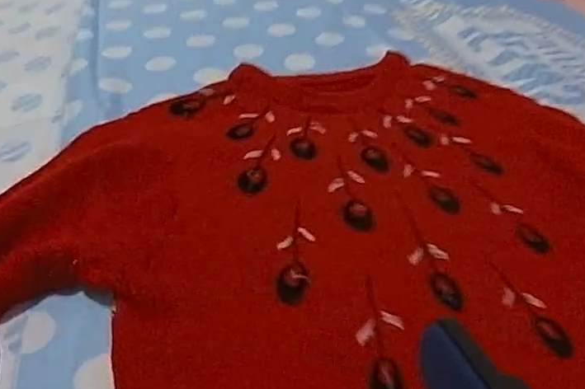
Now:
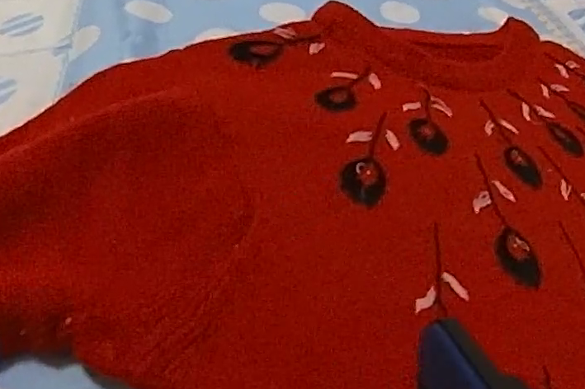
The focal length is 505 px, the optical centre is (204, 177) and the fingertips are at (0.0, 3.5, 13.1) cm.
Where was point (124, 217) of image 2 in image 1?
[102, 214]
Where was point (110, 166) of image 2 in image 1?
[92, 184]
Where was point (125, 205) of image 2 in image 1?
[100, 208]
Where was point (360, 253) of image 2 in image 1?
[243, 221]
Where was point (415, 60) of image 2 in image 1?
[302, 97]
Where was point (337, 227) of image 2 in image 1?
[232, 208]
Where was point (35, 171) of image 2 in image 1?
[46, 196]
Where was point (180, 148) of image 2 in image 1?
[135, 171]
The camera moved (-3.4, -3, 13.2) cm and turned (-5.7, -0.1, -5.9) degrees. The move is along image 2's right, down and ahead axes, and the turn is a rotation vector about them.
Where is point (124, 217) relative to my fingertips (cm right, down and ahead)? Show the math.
Same point in image 1: (102, 214)
Lens distortion: small
With the camera's turn undone = (102, 214) rotated by (5.7, 0.1, 5.9) degrees = (102, 153)
Disparity in y = 153 - 217 = -64 px
Pixels from centre = 153 - 177 = -24 px
Depth = (focal length * move down - pixels from centre * move ahead) / disparity = (505 * (-3) - (-24) * 13.2) / (-64) = (-1515 - (-316.8)) / (-64) = -1198.2 / (-64) = 18.7 cm
Right of the camera = (x - centre x) * depth / focal length = (124 - 204) * 18.7 / 505 = -3.0 cm
Down from the camera = (y - centre y) * depth / focal length = (217 - 177) * 18.7 / 505 = 1.5 cm
From the fingertips = (right, down, depth) - fingertips = (-3.0, 1.5, 18.7) - (0.0, 3.5, 13.1) = (-3.0, -2.0, 5.6) cm
Would the fingertips close on that exact spot? no
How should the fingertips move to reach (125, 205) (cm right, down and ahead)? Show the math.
Same point in image 1: (100, 208)
Lens distortion: small
With the camera's turn undone = (100, 208) rotated by (5.7, 0.1, 5.9) degrees = (101, 147)
Disparity in y = 147 - 205 = -58 px
Pixels from centre = 147 - 177 = -30 px
Depth = (focal length * move down - pixels from centre * move ahead) / disparity = (505 * (-3) - (-30) * 13.2) / (-58) = (-1515 - (-396)) / (-58) = -1119 / (-58) = 19.3 cm
Right of the camera = (x - centre x) * depth / focal length = (125 - 204) * 19.3 / 505 = -3.0 cm
Down from the camera = (y - centre y) * depth / focal length = (205 - 177) * 19.3 / 505 = 1.1 cm
From the fingertips = (right, down, depth) - fingertips = (-3.0, 1.1, 19.3) - (0.0, 3.5, 13.1) = (-3.0, -2.4, 6.2) cm
Would the fingertips close on that exact spot? no
